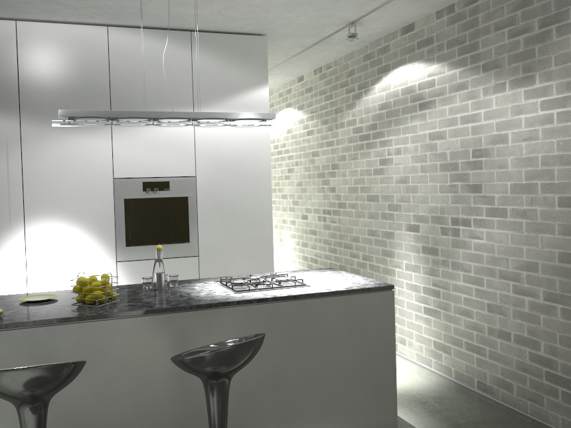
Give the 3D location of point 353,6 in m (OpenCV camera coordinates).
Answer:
(0.53, -1.62, 4.58)

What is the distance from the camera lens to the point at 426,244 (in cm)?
506

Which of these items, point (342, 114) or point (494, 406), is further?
point (342, 114)

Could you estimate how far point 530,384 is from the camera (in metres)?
4.03

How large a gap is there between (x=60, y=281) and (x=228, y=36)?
2.54m

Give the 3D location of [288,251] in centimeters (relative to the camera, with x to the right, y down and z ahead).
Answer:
(4, 51, 809)

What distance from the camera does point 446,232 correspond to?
15.8 feet

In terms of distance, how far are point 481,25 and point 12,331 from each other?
145 inches

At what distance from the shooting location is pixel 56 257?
4736 mm

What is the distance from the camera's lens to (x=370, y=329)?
3.63m

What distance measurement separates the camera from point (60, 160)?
15.5 ft

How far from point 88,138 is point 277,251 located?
165 inches

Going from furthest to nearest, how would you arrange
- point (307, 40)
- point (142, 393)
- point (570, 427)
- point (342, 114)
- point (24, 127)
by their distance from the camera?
1. point (342, 114)
2. point (307, 40)
3. point (24, 127)
4. point (570, 427)
5. point (142, 393)

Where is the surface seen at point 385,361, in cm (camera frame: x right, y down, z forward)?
(62, 91, 368)

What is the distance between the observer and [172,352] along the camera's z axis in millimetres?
3193

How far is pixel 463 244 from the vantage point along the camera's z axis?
15.1ft

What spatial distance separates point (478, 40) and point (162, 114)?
237cm

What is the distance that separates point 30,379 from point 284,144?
6.02m

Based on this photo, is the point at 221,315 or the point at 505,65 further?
the point at 505,65

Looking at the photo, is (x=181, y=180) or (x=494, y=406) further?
(x=181, y=180)

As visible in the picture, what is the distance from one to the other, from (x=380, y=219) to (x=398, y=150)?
74 centimetres

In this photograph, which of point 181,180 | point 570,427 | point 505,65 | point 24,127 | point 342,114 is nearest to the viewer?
point 570,427

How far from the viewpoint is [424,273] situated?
5.11 m
